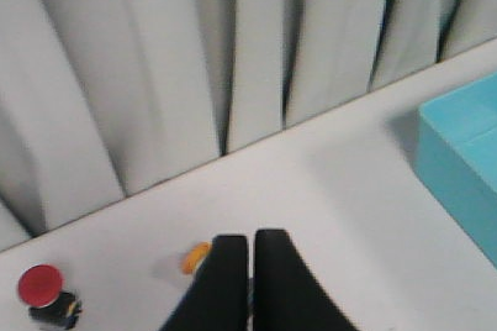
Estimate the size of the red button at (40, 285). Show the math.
Physical span ≈ 3.7 cm
Endpoints: (17, 285), (62, 285)
Apparent span = 62 − 17 = 45 px
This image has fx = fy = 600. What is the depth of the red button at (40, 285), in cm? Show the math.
Depth = focal length × physical span / apparent span = 600 × 3.7 / 45 = 49.3 cm
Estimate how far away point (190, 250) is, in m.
0.62
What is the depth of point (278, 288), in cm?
9.1
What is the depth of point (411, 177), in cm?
67.9
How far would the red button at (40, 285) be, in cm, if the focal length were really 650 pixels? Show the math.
Depth = focal length × physical span / apparent span = 650 × 3.7 / 45 = 53.4 cm
